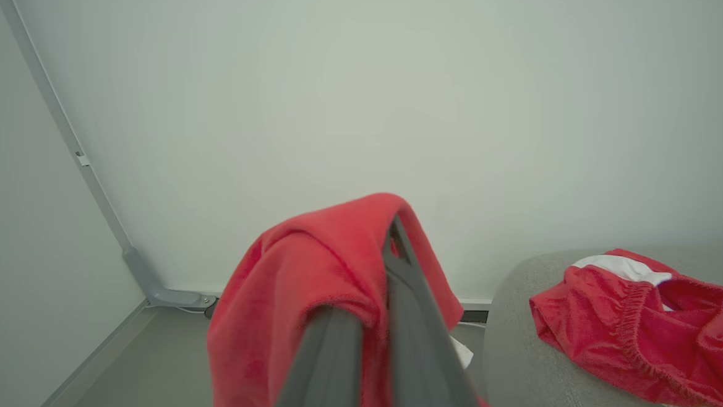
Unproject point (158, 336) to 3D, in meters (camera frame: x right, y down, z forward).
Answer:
(-0.490, 0.321, 0.742)

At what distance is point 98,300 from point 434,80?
2.639 ft

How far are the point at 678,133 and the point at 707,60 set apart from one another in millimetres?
99

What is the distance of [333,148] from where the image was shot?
530 millimetres

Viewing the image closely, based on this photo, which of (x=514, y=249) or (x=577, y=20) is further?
(x=514, y=249)

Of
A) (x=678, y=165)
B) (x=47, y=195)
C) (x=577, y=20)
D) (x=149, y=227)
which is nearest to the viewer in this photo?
(x=577, y=20)

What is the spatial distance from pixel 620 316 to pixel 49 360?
34.65 inches

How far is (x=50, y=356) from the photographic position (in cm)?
55.8

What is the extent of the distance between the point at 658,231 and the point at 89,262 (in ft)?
3.52

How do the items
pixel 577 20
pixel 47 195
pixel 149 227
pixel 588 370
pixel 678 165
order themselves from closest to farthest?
pixel 588 370 → pixel 577 20 → pixel 678 165 → pixel 47 195 → pixel 149 227

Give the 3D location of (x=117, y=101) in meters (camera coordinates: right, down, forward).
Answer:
(-0.455, -0.191, 0.558)

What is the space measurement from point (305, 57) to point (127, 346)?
0.78 meters

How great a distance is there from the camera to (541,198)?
50.0 cm

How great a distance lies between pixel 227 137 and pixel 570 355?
1.901 feet

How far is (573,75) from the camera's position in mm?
400

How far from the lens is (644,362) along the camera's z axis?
211 mm

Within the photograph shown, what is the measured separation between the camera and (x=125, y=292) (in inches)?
28.12

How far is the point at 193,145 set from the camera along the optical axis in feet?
1.90

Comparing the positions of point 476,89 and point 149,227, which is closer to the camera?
point 476,89

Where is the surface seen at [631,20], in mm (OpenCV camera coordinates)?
(336, -227, 352)

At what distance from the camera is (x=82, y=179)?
2.043 feet

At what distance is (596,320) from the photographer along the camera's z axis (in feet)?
0.84
